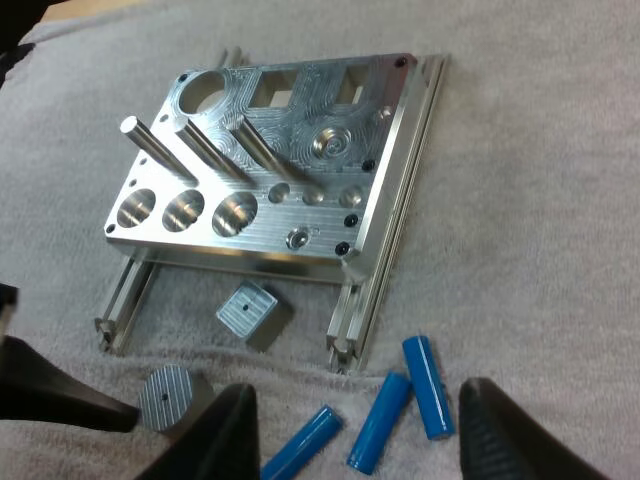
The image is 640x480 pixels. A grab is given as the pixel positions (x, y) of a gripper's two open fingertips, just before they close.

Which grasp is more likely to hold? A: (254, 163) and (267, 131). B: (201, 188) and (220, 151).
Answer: A

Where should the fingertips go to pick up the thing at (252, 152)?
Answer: [[247, 165], [265, 128]]

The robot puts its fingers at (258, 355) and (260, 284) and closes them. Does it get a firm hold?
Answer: No

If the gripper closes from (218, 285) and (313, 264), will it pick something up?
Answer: No

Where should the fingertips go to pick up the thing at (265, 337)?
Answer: [[213, 317], [309, 323]]

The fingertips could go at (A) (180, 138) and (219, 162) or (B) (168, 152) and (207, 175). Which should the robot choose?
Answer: A

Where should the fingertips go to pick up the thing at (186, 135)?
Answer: [[184, 162], [219, 131]]

